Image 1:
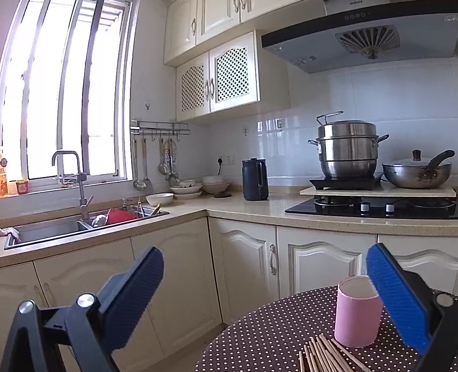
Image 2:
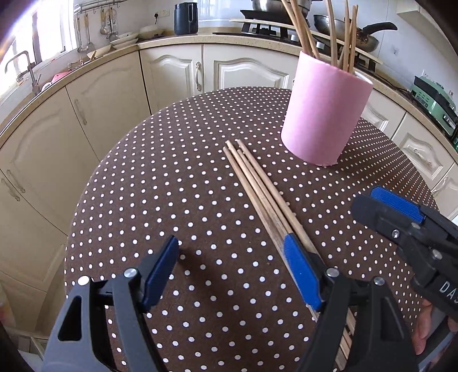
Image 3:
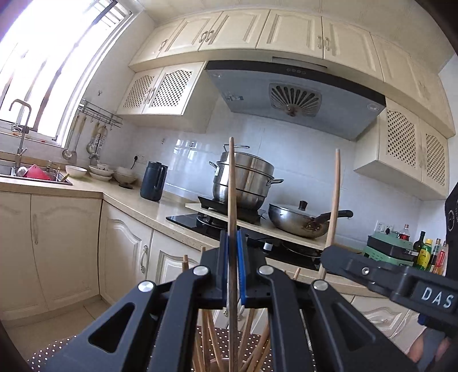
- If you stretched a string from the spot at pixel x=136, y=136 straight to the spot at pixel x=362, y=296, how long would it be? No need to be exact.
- 194 centimetres
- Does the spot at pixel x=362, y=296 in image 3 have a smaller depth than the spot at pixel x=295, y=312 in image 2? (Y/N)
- N
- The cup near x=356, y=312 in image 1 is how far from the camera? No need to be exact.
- 31 centimetres
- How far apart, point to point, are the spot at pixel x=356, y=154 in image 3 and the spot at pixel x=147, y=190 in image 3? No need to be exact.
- 134 centimetres
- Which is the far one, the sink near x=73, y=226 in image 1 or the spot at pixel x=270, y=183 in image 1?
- the spot at pixel x=270, y=183 in image 1
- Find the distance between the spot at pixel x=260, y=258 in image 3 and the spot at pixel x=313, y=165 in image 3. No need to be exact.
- 109 centimetres
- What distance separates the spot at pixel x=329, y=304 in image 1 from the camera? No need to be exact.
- 47 centimetres
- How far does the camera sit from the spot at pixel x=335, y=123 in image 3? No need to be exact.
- 87 centimetres
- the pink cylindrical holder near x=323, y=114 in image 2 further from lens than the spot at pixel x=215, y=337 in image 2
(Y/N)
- Y
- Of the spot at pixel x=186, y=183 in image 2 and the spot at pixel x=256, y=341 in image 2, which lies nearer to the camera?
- the spot at pixel x=256, y=341 in image 2
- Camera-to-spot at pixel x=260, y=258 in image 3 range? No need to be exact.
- 9 centimetres
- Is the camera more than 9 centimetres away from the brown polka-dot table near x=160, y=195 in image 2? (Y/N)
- Y
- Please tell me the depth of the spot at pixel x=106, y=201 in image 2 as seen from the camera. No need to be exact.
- 14 centimetres
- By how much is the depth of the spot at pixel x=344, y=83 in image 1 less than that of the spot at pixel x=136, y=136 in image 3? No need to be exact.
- 23 centimetres
